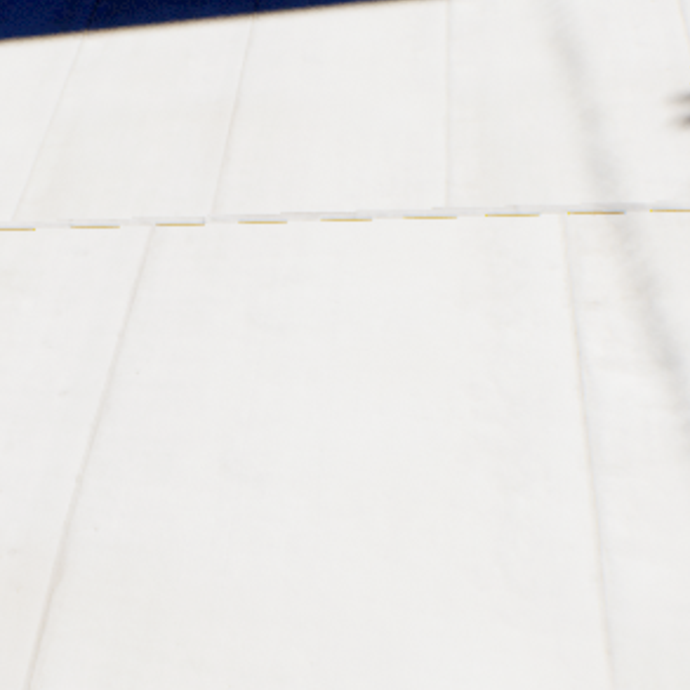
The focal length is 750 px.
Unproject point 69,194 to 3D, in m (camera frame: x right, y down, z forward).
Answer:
(-1.69, -0.92, 4.41)

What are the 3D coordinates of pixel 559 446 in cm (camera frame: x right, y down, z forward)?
(82, 42, 327)

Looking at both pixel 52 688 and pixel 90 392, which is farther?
pixel 90 392

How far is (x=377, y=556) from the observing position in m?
3.01

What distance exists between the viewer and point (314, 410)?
11.2 feet

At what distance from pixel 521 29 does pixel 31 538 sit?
159 inches

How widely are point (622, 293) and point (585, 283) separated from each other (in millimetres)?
159

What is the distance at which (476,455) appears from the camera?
326cm

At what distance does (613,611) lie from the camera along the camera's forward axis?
9.50 ft

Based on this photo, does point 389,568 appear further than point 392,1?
No

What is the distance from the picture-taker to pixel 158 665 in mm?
2781

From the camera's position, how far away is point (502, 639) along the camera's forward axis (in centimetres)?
284

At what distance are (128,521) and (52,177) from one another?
96.9 inches

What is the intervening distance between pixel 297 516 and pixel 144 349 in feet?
3.95

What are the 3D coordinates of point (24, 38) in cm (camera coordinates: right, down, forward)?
(-241, -229, 541)

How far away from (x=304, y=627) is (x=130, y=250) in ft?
7.51

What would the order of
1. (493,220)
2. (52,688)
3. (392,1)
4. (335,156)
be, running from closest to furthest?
1. (52,688)
2. (493,220)
3. (335,156)
4. (392,1)

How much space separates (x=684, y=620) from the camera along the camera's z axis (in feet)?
9.44

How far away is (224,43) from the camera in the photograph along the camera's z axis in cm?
513

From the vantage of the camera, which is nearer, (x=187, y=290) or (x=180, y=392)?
(x=180, y=392)

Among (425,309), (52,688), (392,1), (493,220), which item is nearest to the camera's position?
(52,688)

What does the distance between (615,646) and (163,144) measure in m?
3.55

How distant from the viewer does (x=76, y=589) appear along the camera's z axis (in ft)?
9.65
